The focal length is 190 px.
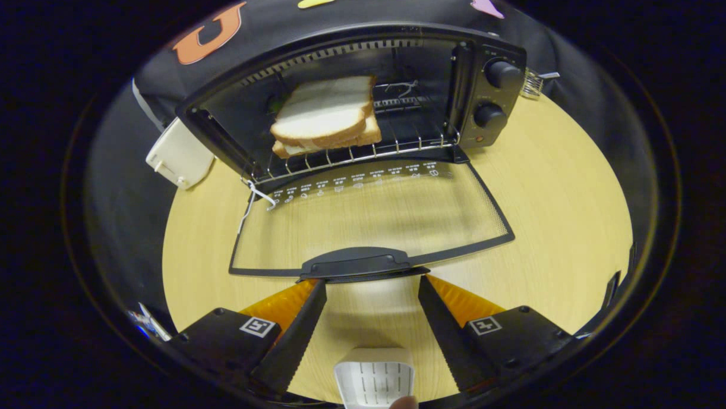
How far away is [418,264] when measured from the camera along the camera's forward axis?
0.14 m

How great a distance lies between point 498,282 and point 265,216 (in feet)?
0.86

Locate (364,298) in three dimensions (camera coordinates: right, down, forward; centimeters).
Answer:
(0.0, 9.5, 15.0)

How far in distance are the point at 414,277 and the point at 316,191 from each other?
5.82 inches

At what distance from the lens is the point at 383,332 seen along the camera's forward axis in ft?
0.43

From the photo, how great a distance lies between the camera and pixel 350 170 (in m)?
0.23

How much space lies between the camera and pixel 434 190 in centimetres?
18.6

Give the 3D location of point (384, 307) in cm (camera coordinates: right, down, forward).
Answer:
(1.7, 10.3, 14.3)

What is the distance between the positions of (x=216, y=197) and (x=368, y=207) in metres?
0.27

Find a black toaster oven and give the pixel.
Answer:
(368, 100)

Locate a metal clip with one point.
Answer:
[534, 82]

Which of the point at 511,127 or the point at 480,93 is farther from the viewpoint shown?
the point at 511,127

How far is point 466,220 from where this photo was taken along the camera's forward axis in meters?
0.16

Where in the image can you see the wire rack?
[403,145]

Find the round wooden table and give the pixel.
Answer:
[552, 213]

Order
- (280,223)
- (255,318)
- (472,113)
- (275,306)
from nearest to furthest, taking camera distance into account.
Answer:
1. (255,318)
2. (275,306)
3. (472,113)
4. (280,223)

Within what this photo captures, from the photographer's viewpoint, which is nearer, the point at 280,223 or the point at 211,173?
the point at 280,223

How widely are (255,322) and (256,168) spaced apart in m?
0.20

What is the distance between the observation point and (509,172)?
0.18m

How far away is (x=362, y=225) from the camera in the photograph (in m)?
0.18

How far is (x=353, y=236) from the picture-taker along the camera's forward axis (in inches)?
6.91

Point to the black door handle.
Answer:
[359, 263]
